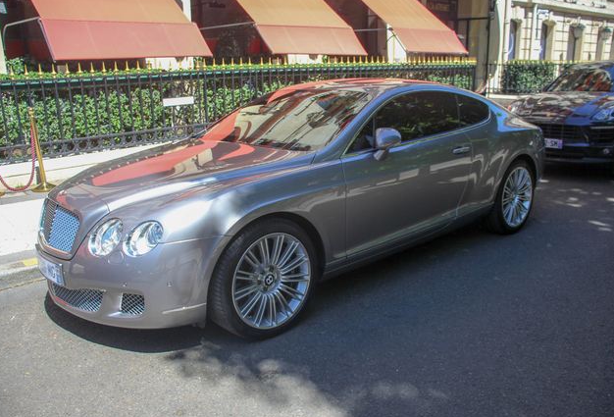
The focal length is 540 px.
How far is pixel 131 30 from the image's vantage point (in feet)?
34.6

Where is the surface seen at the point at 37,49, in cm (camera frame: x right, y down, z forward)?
(-627, -370, 1247)

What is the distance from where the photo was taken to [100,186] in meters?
3.66

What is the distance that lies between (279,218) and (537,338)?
1.88m

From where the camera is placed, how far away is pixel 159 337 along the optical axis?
12.0 feet

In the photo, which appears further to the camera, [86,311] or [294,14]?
[294,14]

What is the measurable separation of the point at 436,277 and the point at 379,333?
117 cm

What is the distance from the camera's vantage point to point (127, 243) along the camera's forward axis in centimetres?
314

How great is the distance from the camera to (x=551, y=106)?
27.7ft

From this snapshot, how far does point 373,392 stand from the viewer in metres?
2.98

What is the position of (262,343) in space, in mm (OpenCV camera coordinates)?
(-295, 896, 3549)

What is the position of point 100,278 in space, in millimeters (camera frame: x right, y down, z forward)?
(-1225, 413, 3179)

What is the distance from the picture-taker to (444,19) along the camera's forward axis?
2513 cm

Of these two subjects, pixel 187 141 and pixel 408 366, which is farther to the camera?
pixel 187 141

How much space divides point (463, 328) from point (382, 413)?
1.16m

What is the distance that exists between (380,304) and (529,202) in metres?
2.66

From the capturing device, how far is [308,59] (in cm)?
1523

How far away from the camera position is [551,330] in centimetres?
366

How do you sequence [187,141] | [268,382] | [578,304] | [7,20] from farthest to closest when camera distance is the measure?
[7,20], [187,141], [578,304], [268,382]

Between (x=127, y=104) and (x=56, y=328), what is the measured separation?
6284 mm

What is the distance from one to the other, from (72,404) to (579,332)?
3.21m

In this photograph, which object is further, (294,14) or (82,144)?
(294,14)

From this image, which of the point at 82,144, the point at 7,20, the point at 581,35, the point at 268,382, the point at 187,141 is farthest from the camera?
the point at 581,35
